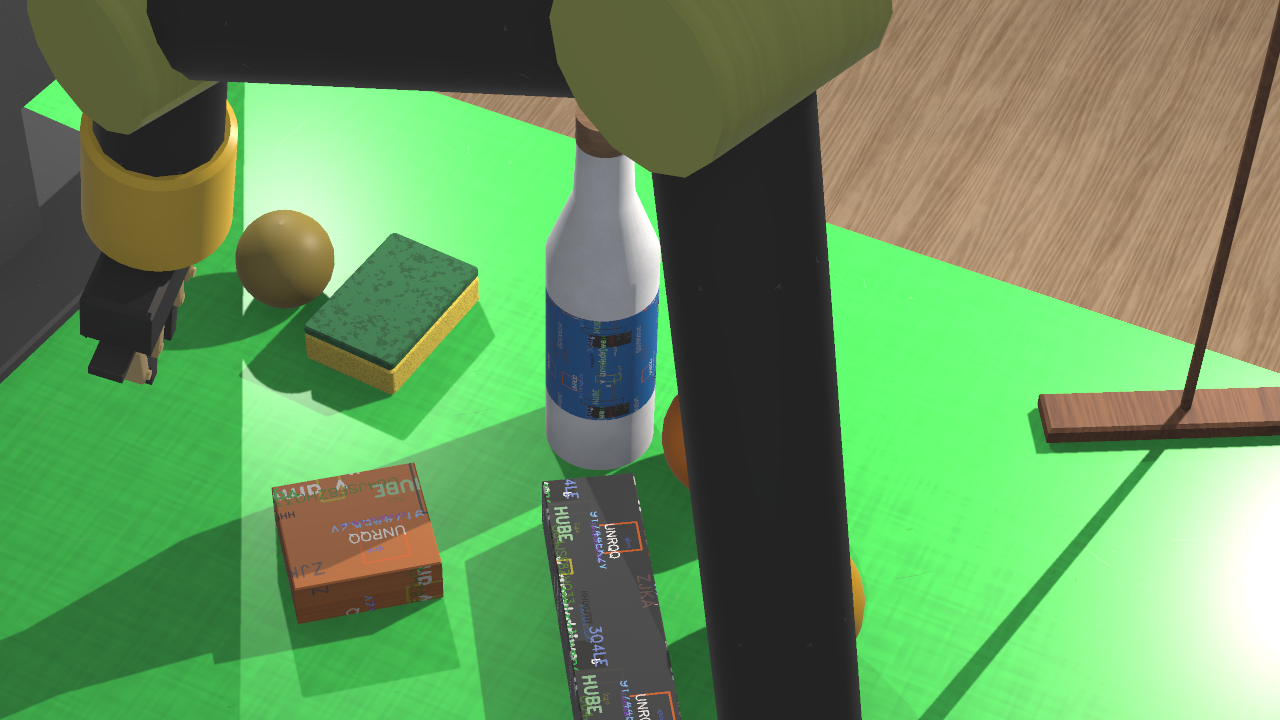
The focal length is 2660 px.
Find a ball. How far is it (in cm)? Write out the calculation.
Location: (284, 259)
Endpoints: (235, 259), (334, 259)
Apparent size = 334 − 235 = 99 px
True size ≈ 5.6 cm
Distance from the camera = focal length × true size ÷ apparent size = 2660 × 5.6 ÷ 99 = 150.5 cm
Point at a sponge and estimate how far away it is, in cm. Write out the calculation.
Location: (392, 313)
Endpoints: (351, 275), (433, 349)
Apparent size = √((433 − 351)² + (349 − 275)²) = 110 px
True size ≈ 6.6 cm
Distance from the camera = focal length × true size ÷ apparent size = 2660 × 6.6 ÷ 110 = 159.6 cm
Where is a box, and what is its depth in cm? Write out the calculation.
Location: (357, 542)
Endpoints: (283, 555), (431, 528)
Apparent size = √((431 − 283)² + (555 − 528)²) = 150 px
True size ≈ 7.8 cm
Distance from the camera = focal length × true size ÷ apparent size = 2660 × 7.8 ÷ 150 = 138.3 cm
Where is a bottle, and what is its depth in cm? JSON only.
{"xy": [601, 312], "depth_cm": 137.5}
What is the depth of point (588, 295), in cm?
136.7
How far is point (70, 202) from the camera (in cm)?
158.8
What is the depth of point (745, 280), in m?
0.80
